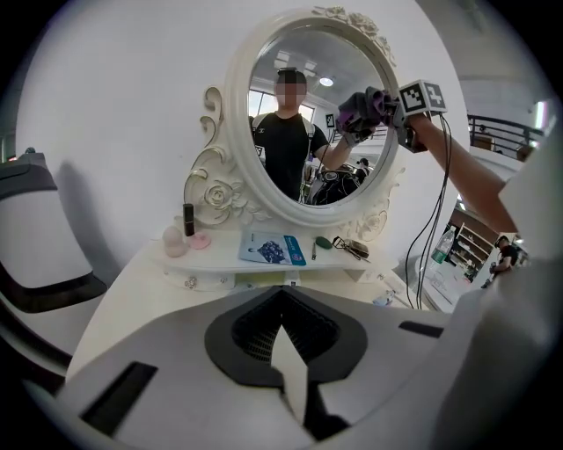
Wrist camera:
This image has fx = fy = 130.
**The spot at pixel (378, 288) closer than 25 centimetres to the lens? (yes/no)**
No.

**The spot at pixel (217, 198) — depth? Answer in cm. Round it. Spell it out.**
Twenty-seven centimetres.

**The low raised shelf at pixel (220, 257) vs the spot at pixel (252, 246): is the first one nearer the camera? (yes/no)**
Yes.

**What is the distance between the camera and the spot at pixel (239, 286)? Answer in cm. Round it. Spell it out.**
Twenty-nine centimetres.

